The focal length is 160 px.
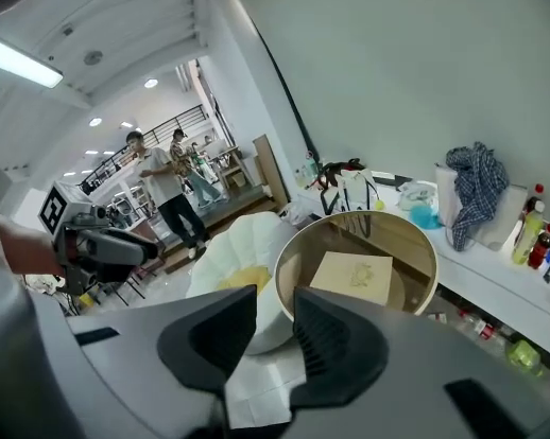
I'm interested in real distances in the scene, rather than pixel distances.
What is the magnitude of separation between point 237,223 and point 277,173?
0.920m

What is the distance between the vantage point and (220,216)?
2396mm

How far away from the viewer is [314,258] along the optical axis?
852mm

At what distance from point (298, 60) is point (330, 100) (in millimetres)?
427

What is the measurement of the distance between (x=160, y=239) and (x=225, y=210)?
49.28 inches

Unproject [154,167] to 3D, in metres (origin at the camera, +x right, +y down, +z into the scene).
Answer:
(-1.305, -0.549, 1.448)

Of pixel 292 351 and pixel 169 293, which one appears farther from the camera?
pixel 169 293

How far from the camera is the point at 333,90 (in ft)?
2.681

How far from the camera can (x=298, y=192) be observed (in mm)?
1644

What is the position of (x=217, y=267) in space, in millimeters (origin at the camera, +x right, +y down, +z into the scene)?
(-435, 367, 1157)

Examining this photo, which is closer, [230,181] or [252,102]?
[252,102]

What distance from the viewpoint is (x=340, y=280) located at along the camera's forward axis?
0.451 metres

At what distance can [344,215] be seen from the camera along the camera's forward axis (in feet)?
2.678

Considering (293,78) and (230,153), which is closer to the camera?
(293,78)

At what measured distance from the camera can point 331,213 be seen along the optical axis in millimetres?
1219

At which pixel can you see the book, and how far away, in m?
[353,274], 0.448 m

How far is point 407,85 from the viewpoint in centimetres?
43.1

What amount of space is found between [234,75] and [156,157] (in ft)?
4.198
